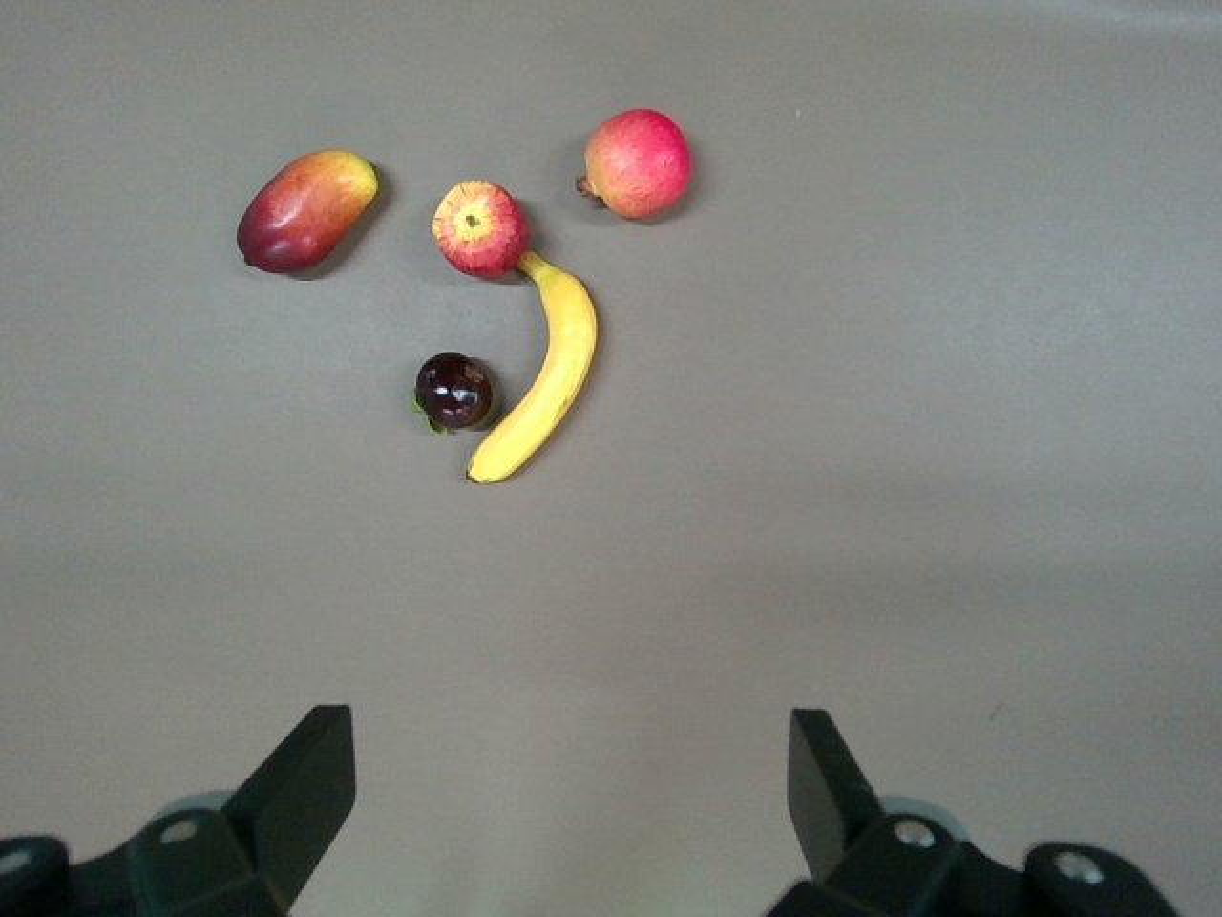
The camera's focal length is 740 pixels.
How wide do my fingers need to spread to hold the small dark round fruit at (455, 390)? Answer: 5.9 centimeters
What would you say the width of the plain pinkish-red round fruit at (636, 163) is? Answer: 7.9 centimeters
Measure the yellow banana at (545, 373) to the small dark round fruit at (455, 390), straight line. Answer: 7.1 centimeters
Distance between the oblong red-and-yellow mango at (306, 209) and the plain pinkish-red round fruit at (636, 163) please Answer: 25.3 centimeters
